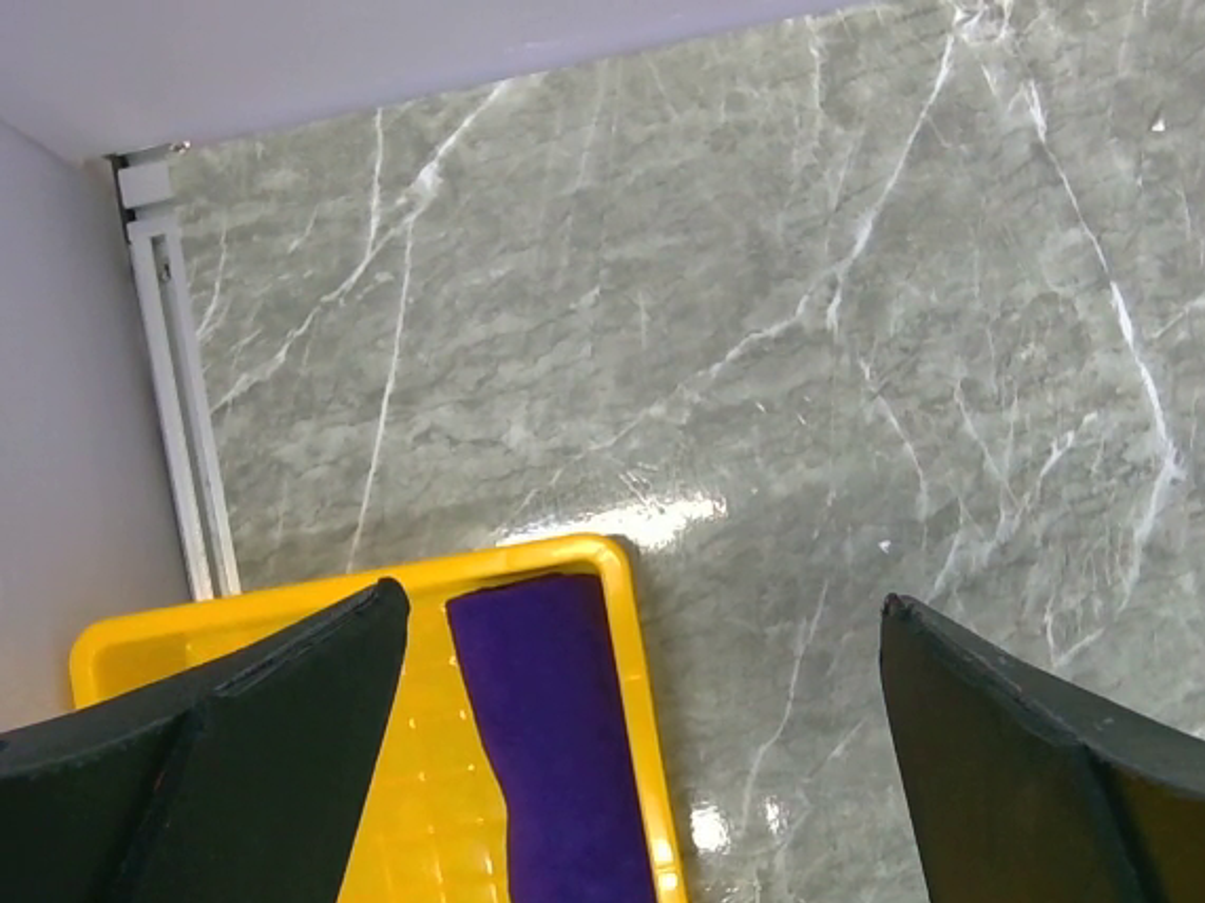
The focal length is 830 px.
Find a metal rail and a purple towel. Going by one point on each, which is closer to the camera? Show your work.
Metal rail: pixel (171, 380), depth ≈ 43.1 cm
Purple towel: pixel (553, 762), depth ≈ 35.2 cm
Compare the depths: 35.2 < 43.1
Closer to the camera: purple towel
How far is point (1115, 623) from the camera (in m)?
0.403
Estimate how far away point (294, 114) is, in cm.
42.8
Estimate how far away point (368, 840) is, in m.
0.411
